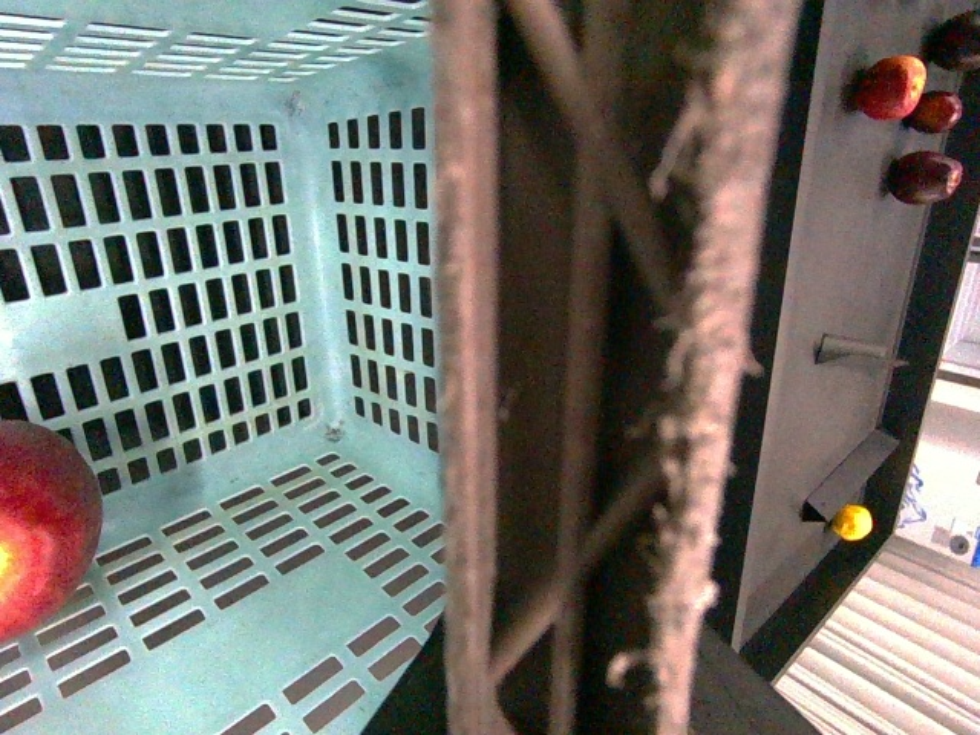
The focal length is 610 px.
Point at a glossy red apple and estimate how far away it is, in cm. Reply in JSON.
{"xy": [890, 88], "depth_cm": 77.3}
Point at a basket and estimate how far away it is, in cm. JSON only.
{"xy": [219, 238], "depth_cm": 29.9}
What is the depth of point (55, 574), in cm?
22.3
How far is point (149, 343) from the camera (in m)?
0.291
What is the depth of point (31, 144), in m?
0.239
